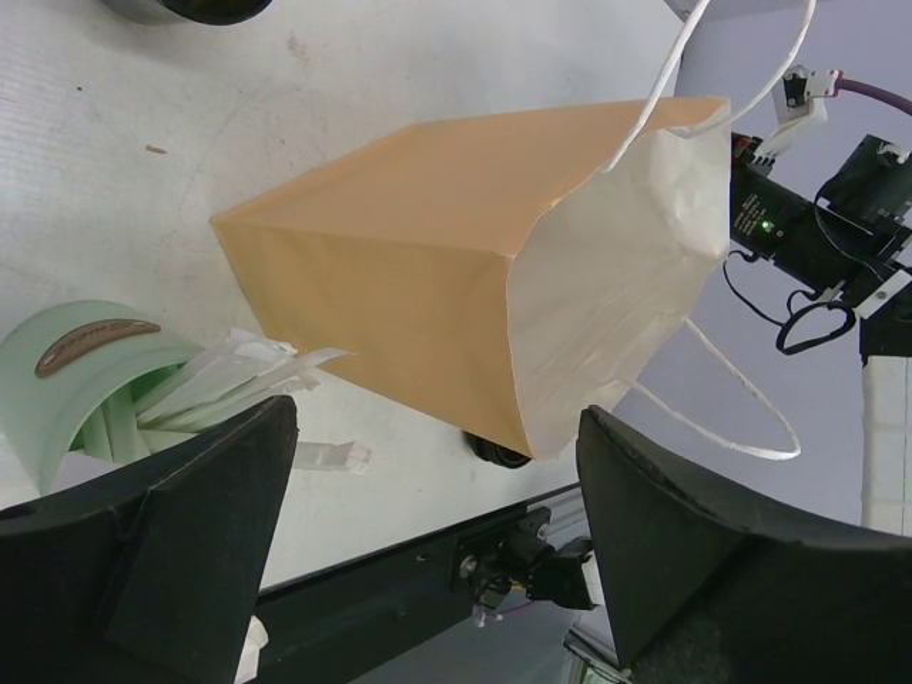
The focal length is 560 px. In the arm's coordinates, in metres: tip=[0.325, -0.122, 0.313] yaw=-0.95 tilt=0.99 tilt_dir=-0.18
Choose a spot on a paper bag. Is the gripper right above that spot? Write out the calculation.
Paper bag: at (502, 281)
Where the gripper would land: (274, 354)
Gap right in the picture ≈ 0.069 m
Gap up in the picture ≈ 0.024 m
Picture right, in the arm's axes = (cos(yaw), sin(yaw)) = (cos(-0.95), sin(-0.95)) = (0.582, -0.813)
Picture up, in the arm's axes = (-sin(yaw), cos(yaw)) = (0.813, 0.582)
Move = gap right · picture right + gap up · picture up = 0.069 · (0.582, -0.813) + 0.024 · (0.813, 0.582) = (0.060, -0.042) m
New position = tip + move = (0.325, -0.122) + (0.060, -0.042) = (0.385, -0.164) m
Length of the move = √(0.060² + (-0.042)²) = 0.073 m
Lined up (within 0.02 m)? 0.073 ≥ 0.02, so no
